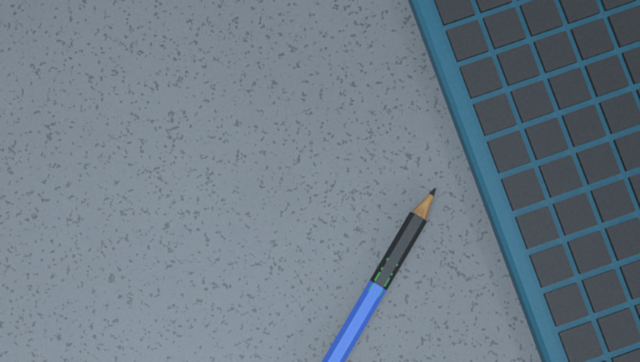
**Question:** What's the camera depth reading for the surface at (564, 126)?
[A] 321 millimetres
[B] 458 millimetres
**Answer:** B

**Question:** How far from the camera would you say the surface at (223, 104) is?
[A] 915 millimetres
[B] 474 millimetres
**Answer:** B

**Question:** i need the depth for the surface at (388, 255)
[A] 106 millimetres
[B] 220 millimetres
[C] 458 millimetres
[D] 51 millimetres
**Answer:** C

